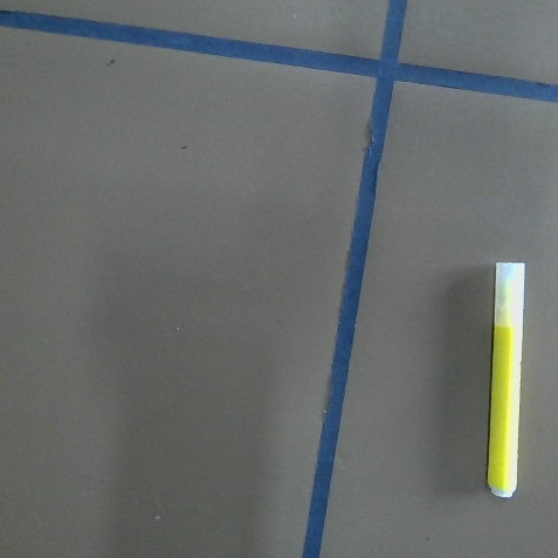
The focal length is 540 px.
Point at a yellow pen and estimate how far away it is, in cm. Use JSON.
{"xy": [510, 274], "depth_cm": 31.0}
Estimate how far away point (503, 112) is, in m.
0.312
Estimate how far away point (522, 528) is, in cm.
31.9
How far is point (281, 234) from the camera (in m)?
0.316
